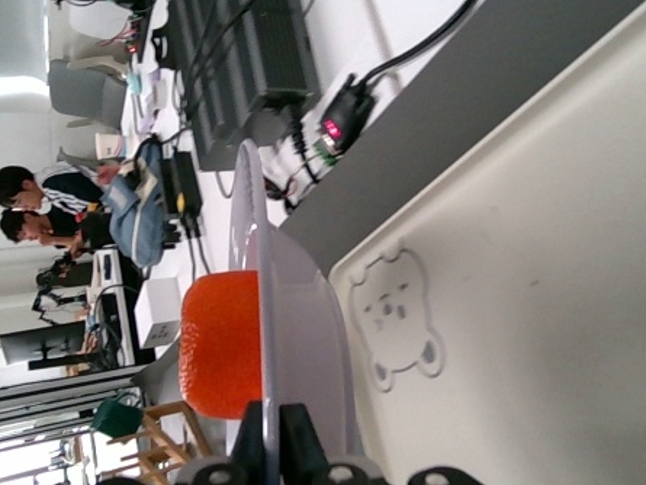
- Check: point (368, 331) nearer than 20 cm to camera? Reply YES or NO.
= NO
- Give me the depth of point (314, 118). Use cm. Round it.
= 53
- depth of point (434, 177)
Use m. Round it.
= 0.38
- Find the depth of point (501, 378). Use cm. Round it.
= 33
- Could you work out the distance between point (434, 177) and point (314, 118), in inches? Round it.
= 8
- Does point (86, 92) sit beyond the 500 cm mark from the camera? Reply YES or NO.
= NO
